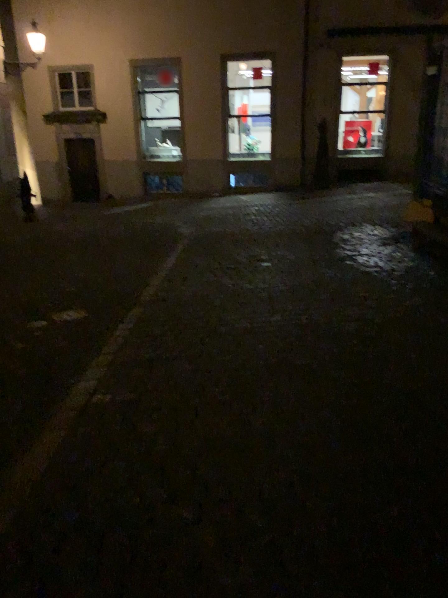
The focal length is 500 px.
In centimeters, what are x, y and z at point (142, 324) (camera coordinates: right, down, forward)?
(-73, 29, 451)

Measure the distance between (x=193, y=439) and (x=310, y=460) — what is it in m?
0.62

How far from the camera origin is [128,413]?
9.63ft

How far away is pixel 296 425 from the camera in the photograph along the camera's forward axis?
8.73 feet

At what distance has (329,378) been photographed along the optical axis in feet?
10.4

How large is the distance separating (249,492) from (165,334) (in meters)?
2.23

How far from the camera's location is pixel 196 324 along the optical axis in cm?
440

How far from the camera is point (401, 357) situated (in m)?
3.41

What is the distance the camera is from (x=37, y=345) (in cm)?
406

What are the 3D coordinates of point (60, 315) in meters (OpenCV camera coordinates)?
(-1.56, 0.22, 4.78)

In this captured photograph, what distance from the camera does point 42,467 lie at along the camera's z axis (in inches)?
96.7

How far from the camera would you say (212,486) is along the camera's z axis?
2.22 m

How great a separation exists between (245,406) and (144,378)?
2.75 ft

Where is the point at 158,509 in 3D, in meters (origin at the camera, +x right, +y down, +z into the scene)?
(-0.27, 0.90, 2.07)

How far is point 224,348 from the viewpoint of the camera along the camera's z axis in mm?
3830
